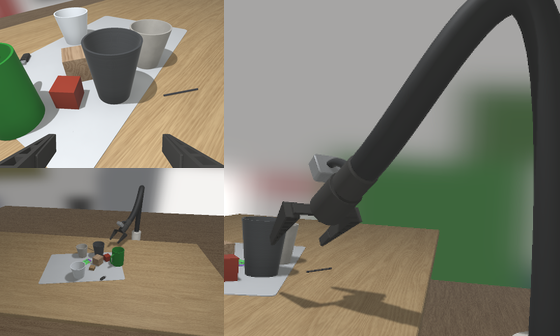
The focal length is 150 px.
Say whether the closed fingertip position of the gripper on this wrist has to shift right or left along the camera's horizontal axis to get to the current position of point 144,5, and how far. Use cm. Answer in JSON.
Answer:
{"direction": "right", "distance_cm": 16.3}

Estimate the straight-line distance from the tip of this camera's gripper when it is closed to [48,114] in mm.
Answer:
166

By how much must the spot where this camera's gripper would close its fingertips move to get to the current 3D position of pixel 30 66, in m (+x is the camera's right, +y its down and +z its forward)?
(-0.196, -0.092, 0.240)

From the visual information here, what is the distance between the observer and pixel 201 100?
0.258 m

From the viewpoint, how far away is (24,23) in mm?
591

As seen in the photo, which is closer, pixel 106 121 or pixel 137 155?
pixel 137 155

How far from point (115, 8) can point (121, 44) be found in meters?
0.537

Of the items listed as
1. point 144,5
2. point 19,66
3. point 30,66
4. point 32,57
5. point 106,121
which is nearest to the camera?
point 19,66

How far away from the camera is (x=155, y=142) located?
206mm

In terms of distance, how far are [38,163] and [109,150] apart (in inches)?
4.93

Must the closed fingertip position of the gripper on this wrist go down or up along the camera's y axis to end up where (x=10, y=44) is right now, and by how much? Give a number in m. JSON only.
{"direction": "up", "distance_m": 0.174}

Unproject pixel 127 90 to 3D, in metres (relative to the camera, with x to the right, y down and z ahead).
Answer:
(0.026, 0.011, 0.243)

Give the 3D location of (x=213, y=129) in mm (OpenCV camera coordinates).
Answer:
(150, 67, 217)

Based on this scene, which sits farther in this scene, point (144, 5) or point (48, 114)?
point (144, 5)

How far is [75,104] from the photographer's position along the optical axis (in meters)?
0.245

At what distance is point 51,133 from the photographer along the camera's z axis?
22.1cm

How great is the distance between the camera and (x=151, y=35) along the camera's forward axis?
0.867 ft

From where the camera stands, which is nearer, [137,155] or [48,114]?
[137,155]

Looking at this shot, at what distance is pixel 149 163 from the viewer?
0.610 feet

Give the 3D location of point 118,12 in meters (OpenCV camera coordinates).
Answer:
(0.029, -0.314, 0.648)

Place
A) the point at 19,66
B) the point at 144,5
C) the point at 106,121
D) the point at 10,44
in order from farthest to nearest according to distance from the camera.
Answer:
1. the point at 144,5
2. the point at 10,44
3. the point at 106,121
4. the point at 19,66

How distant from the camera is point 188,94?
0.884ft

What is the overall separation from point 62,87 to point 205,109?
9.38 inches

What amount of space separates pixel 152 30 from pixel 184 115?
199 millimetres

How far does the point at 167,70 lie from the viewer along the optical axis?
32.5 centimetres

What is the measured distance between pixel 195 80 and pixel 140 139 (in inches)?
7.00

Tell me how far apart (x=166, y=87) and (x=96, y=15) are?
0.486 meters
